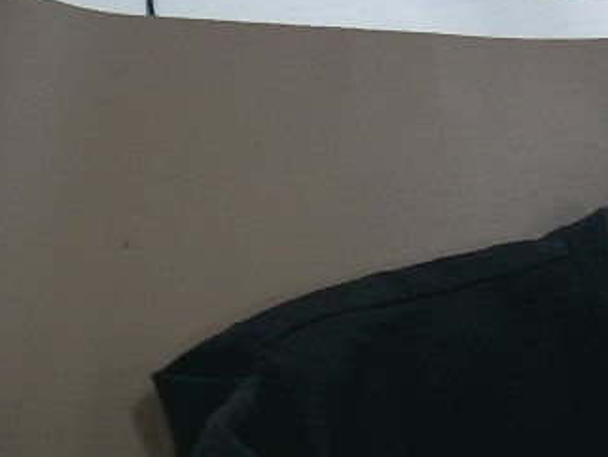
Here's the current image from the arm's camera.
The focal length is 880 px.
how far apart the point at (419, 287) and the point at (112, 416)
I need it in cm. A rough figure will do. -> roughly 11 centimeters
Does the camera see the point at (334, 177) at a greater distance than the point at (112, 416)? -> yes
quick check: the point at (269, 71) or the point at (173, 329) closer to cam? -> the point at (173, 329)
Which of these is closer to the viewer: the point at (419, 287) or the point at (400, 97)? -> the point at (419, 287)
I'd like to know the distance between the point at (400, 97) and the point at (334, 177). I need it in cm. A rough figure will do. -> roughly 5 centimeters
